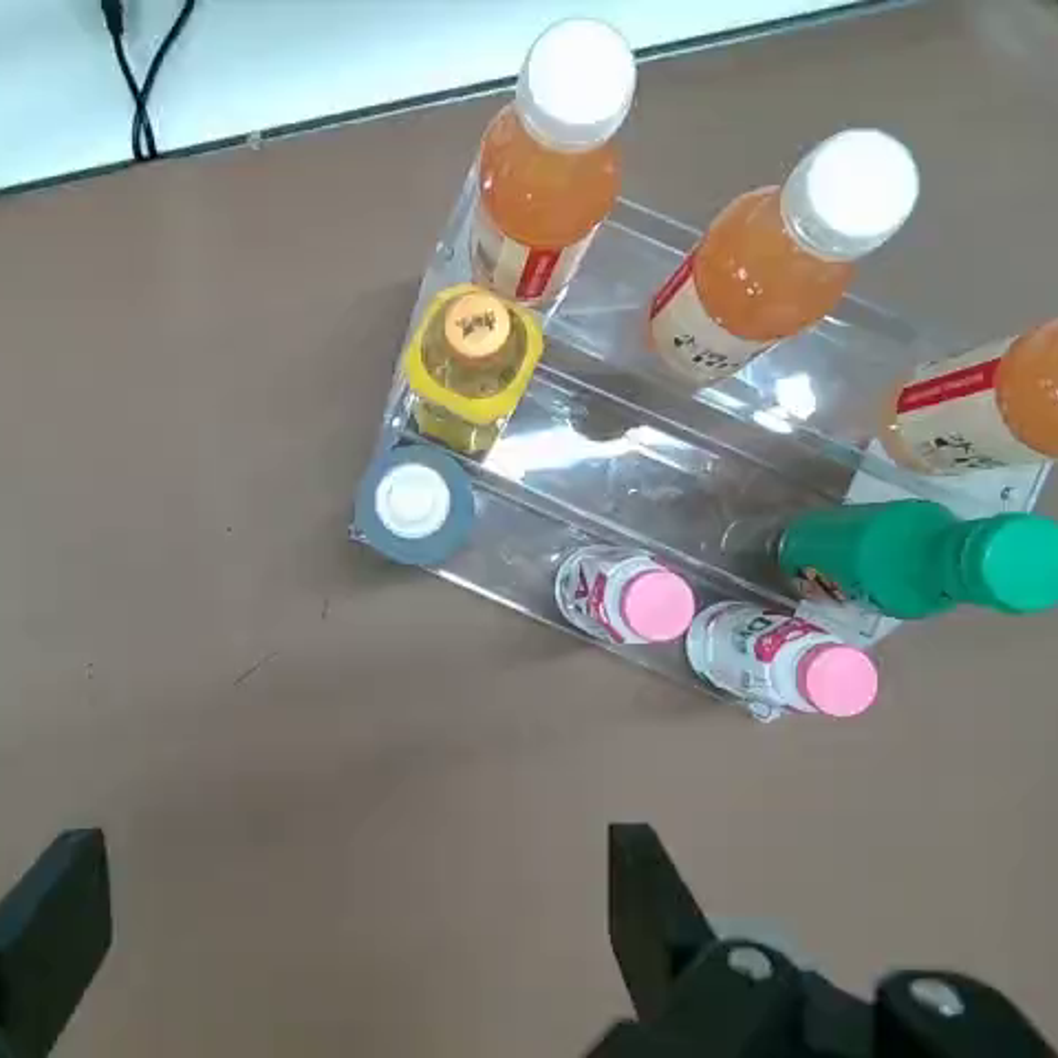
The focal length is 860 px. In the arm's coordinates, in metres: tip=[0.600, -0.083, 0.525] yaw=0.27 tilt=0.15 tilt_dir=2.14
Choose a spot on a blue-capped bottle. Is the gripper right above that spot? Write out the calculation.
Blue-capped bottle: at (413, 503)
Going straight down, the gripper lands at: (435, 622)
Error right in the image ≈ -0.006 m
Error up in the image ≈ 0.079 m
Image right, in the arm's axes = (cos(yaw), sin(yaw)) = (cos(0.27), sin(0.27)) = (0.964, 0.267)
Image up, in the arm's axes = (-sin(yaw), cos(yaw)) = (-0.267, 0.964)
Move = error right * image right + error up * image up = -0.006 * (0.964, 0.267) + 0.079 * (-0.267, 0.964) = (-0.027, 0.075) m
New position = tip + move = (0.600, -0.083) + (-0.027, 0.075) = (0.573, -0.008) m
Distance to move = sqrt((-0.027)^2 + 0.075^2) = 0.080 m
Lined up (within 0.02 m)? 0.080 >= 0.02, so no
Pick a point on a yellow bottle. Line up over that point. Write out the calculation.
Yellow bottle: at (470, 364)
Going straight down, the gripper lands at: (435, 622)
Error right in the image ≈ 0.024 m
Error up in the image ≈ 0.136 m
Image right, in the arm's axes = (cos(yaw), sin(yaw)) = (cos(0.27), sin(0.27)) = (0.964, 0.267)
Image up, in the arm's axes = (-sin(yaw), cos(yaw)) = (-0.267, 0.964)
Move = error right * image right + error up * image up = 0.024 * (0.964, 0.267) + 0.136 * (-0.267, 0.964) = (-0.013, 0.138) m
New position = tip + move = (0.600, -0.083) + (-0.013, 0.138) = (0.587, 0.055) m
Distance to move = sqrt((-0.013)^2 + 0.138^2) = 0.139 m
Lined up already (within 0.02 m)? 0.139 >= 0.02, so no
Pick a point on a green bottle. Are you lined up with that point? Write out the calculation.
Green bottle: at (918, 554)
Going straight down, the gripper lands at: (435, 622)
Error right in the image ≈ 0.249 m
Error up in the image ≈ 0.049 m
Image right, in the arm's axes = (cos(yaw), sin(yaw)) = (cos(0.27), sin(0.27)) = (0.964, 0.267)
Image up, in the arm's axes = (-sin(yaw), cos(yaw)) = (-0.267, 0.964)
Move = error right * image right + error up * image up = 0.249 * (0.964, 0.267) + 0.049 * (-0.267, 0.964) = (0.227, 0.114) m
New position = tip + move = (0.600, -0.083) + (0.227, 0.114) = (0.827, 0.031) m
Distance to move = sqrt(0.227^2 + 0.114^2) = 0.254 m
Lined up (within 0.02 m)? 0.254 >= 0.02, so no
